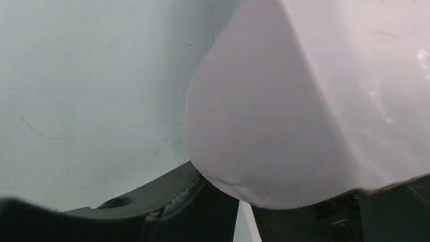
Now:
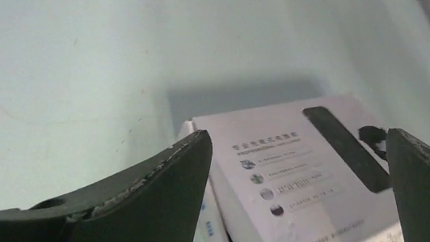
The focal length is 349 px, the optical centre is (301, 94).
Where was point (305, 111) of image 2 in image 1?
hidden
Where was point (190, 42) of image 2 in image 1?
hidden
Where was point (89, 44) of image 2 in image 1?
[125, 46]
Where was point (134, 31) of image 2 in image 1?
[176, 25]
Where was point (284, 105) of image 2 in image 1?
hidden
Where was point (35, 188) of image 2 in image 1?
hidden
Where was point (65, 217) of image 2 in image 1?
on the gripper
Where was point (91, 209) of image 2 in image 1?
on the gripper
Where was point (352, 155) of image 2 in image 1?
out of view
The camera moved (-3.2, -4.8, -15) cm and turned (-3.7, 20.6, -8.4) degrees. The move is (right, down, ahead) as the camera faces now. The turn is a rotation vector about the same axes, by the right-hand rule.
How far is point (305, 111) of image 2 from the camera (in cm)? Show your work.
Same point in image 1: hidden, so can't triangulate
Depth ≈ 47.2 cm
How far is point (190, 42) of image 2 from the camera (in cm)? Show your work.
Same point in image 1: hidden, so can't triangulate
Depth ≈ 51.2 cm
